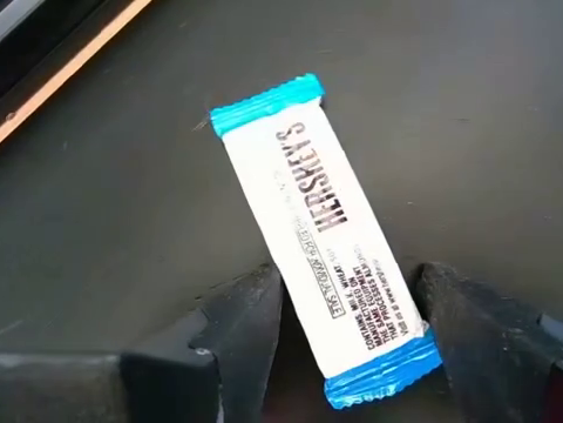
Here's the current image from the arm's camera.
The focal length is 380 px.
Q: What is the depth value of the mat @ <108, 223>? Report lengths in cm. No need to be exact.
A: 11 centimeters.
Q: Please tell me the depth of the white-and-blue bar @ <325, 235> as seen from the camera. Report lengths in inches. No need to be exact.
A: 4 inches.
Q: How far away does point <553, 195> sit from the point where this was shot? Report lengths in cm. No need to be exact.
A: 9 centimeters.
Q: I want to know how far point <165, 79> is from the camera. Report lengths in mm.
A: 107 millimeters.
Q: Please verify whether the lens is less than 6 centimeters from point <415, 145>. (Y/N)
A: N.
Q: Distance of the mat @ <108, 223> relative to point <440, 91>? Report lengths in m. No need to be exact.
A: 0.10 meters.
